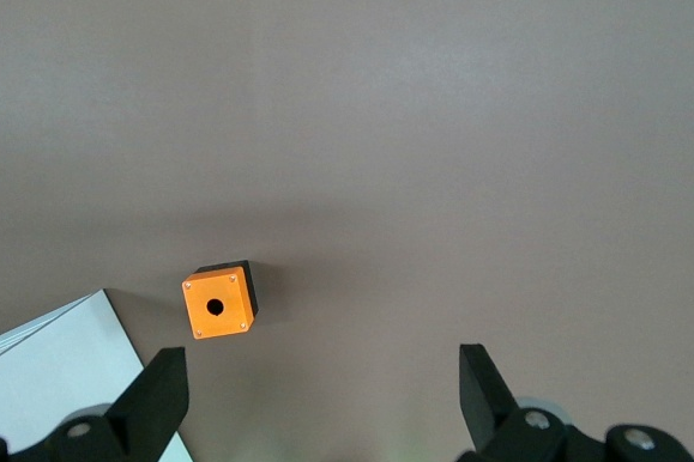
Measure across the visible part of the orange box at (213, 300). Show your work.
Physical size ≈ 8.5 cm
Opposite edges: (187, 306), (254, 293)
Apparent size = √((254 − 187)² + (306 − 293)²) = 68 px
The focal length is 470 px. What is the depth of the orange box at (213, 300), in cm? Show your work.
Depth = focal length × physical size / apparent size = 470 × 8.5 / 68 = 58.8 cm
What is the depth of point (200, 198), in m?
0.63
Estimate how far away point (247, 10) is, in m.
0.60
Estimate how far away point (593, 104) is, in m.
0.61
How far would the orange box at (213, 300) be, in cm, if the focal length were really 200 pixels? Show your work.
Depth = focal length × physical size / apparent size = 200 × 8.5 / 68 = 25.0 cm
